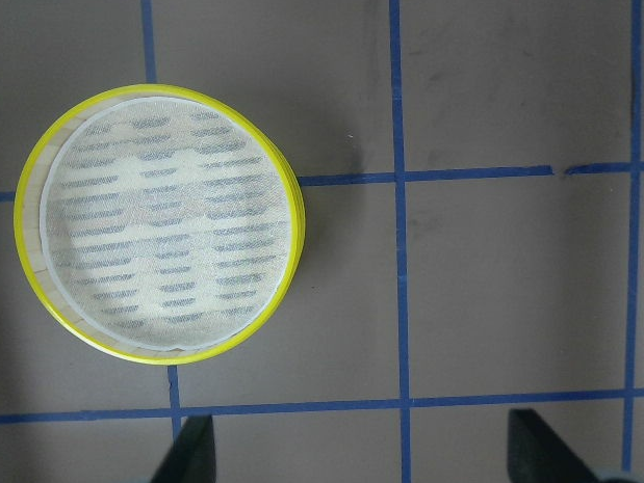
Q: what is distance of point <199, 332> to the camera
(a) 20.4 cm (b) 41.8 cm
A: b
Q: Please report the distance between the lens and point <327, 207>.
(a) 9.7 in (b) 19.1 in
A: b
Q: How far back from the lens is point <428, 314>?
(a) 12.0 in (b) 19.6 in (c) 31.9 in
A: b
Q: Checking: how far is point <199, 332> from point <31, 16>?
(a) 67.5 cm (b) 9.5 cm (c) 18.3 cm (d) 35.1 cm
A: d
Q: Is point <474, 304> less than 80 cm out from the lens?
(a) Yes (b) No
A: a
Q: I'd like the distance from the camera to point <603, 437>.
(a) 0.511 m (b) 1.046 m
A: a
